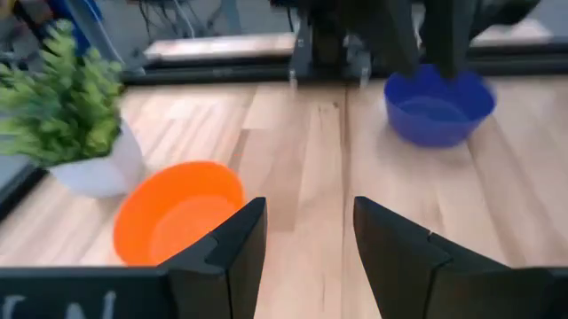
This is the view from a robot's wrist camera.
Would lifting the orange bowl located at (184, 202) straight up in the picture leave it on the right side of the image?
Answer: No.
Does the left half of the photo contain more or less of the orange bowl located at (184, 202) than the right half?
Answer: More.
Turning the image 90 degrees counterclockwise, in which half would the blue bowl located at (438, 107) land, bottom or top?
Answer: Top.
